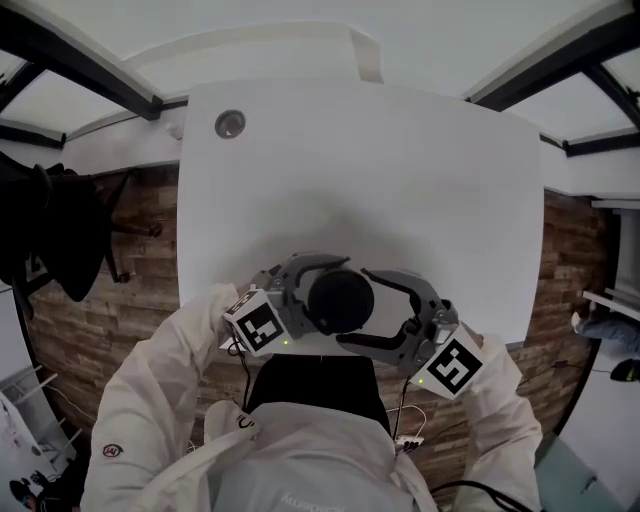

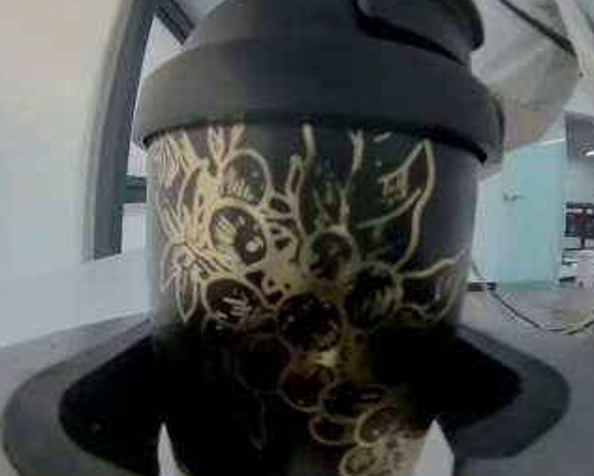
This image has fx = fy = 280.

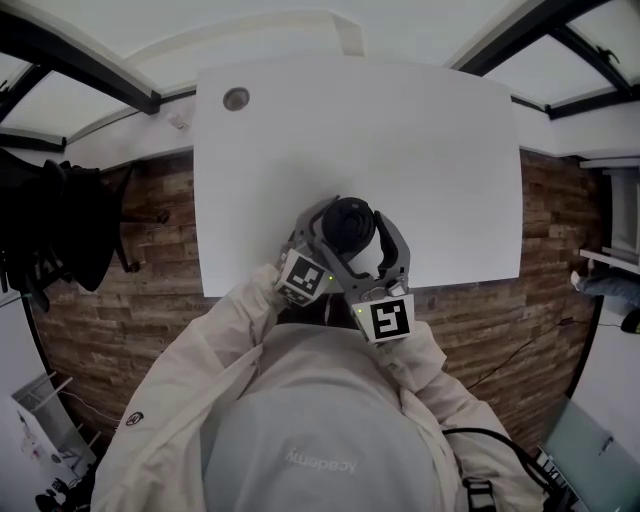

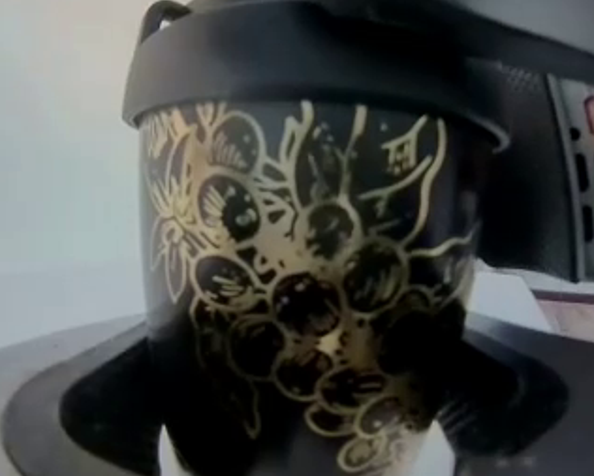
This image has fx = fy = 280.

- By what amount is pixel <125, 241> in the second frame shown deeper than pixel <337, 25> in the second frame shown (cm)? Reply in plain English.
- 102.3cm behind.
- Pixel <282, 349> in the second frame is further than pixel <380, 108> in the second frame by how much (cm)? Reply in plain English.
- Something like 2.0cm.
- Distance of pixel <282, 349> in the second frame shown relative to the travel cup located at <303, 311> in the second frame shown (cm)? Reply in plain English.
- Roughly 1.3cm in a straight line.
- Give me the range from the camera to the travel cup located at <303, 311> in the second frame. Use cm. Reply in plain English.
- 7.4cm, roughly.
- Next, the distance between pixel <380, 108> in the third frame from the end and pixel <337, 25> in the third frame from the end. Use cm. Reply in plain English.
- They're about 2.5cm apart.
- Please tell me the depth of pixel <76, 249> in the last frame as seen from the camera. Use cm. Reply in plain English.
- Its depth is about 65.5cm.
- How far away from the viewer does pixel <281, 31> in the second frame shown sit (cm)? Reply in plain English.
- 5.6cm from the camera.
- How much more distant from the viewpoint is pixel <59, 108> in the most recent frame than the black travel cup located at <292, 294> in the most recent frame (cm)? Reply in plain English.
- by 45.7cm
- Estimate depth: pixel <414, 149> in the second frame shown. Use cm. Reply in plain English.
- Somewhere near 6.3cm.
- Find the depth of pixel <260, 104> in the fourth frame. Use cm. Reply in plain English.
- It's roughly 5.6cm from the lens.
